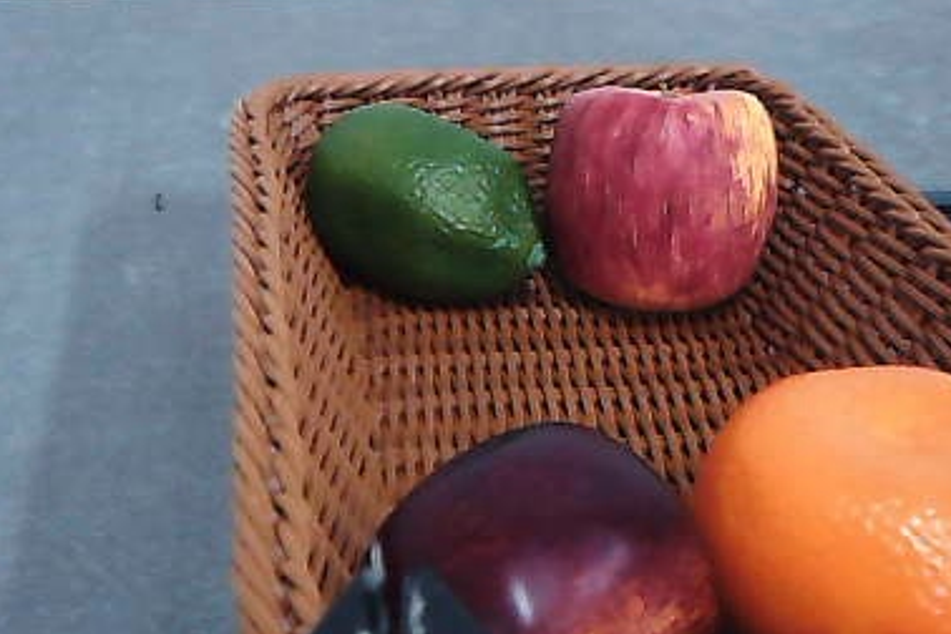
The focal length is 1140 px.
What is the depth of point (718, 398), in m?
0.34
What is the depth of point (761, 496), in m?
0.22
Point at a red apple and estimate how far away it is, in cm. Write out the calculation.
Location: (662, 194)
Edge pixels: (547, 195), (776, 204)
Span in the image = sqrt((776 - 547)^2 + (204 - 195)^2) = 229 px
Physical span ≈ 6.8 cm
Distance = focal length * physical span / span in the image = 1140 * 6.8 / 229 = 33.9 cm
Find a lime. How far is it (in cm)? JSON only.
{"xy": [423, 200], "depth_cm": 34.4}
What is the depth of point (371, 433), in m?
0.31
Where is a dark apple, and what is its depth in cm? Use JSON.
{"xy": [562, 569], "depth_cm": 19.6}
